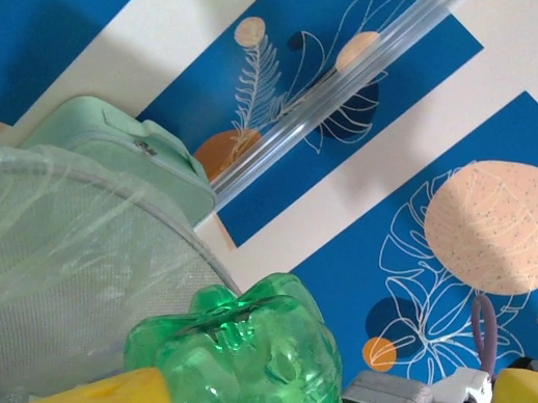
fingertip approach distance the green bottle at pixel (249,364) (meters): 0.008
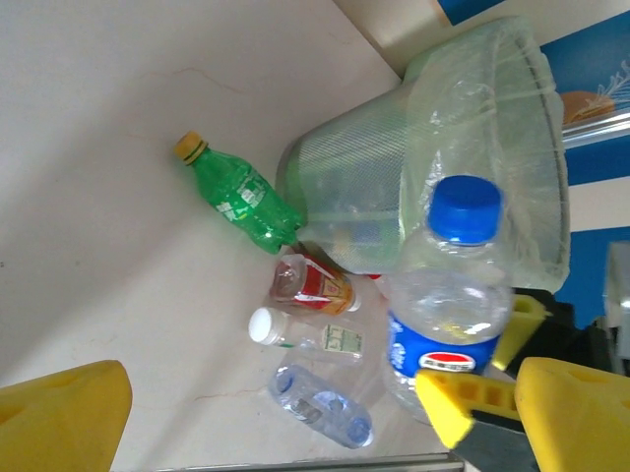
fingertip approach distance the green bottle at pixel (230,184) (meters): 0.304
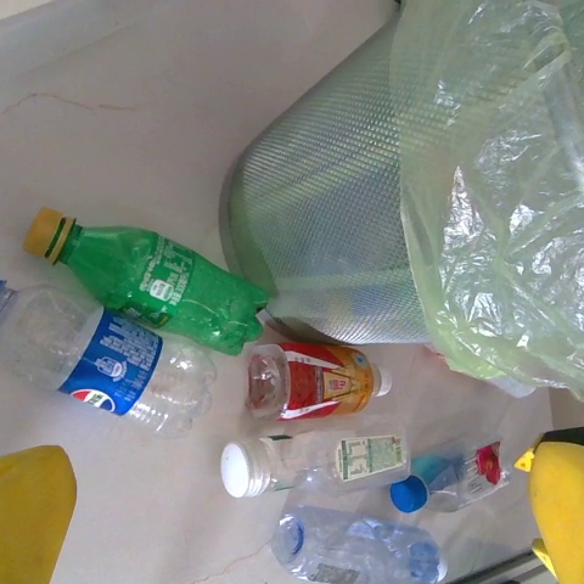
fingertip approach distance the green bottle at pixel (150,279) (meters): 0.199
